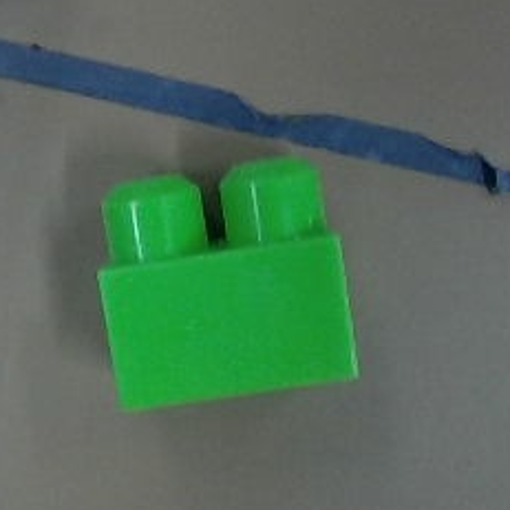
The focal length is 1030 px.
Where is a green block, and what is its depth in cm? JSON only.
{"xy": [243, 314], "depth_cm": 26.2}
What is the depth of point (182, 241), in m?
0.265
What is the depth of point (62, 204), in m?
0.291
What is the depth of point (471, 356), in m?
0.296
